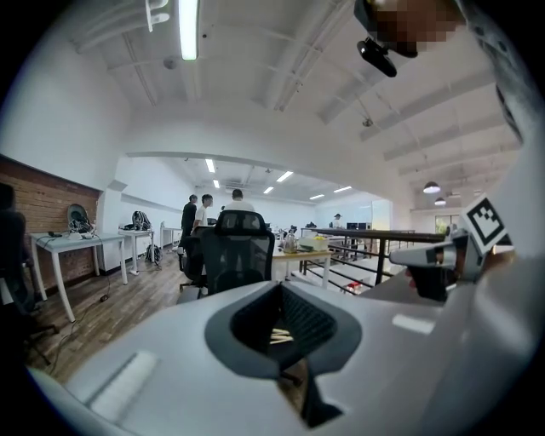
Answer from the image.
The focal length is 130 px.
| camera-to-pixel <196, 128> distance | 1.73 m |
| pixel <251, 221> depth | 0.89 m |
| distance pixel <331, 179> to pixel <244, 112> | 2.34 m |
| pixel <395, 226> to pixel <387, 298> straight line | 5.80 m |
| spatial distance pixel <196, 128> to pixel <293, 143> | 1.84 m |
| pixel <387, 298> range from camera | 0.40 m |
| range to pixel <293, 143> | 2.38 m |
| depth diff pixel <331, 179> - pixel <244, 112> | 0.81 m |
